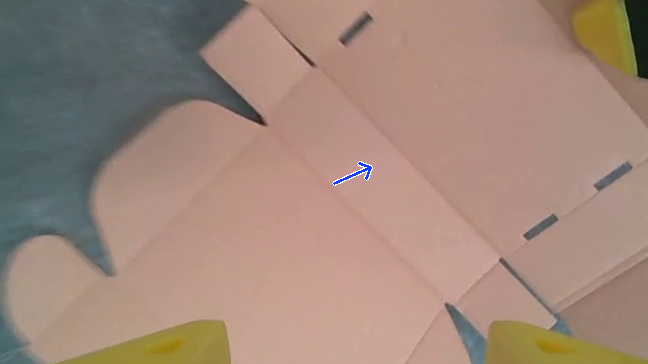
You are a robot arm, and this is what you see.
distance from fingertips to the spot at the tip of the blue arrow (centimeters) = 17.8
